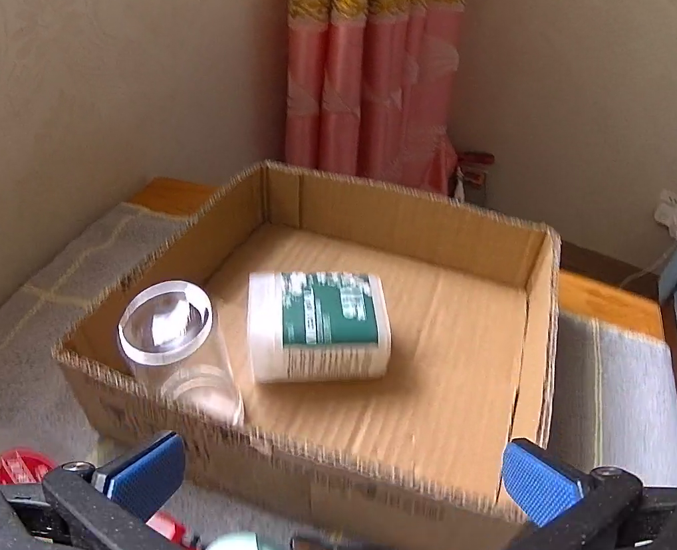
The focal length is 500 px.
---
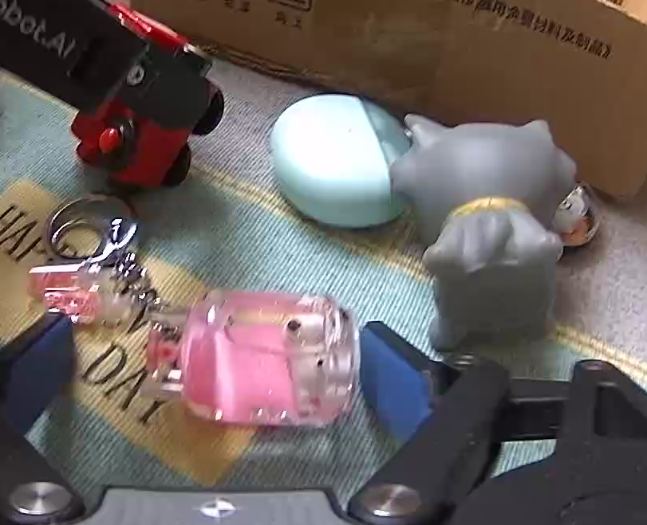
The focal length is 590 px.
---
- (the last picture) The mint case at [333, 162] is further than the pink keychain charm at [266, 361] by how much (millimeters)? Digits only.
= 62
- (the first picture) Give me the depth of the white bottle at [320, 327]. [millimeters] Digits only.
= 277
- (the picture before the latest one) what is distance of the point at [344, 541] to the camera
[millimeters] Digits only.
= 231
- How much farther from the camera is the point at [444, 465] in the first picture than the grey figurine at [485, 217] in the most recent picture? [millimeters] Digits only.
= 109
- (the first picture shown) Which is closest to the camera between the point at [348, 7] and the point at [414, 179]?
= point at [348, 7]
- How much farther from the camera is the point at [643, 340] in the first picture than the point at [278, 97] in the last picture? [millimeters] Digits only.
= 125
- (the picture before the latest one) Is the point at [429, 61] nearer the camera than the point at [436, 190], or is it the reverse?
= point at [429, 61]
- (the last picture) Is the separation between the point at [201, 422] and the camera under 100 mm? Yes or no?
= No.
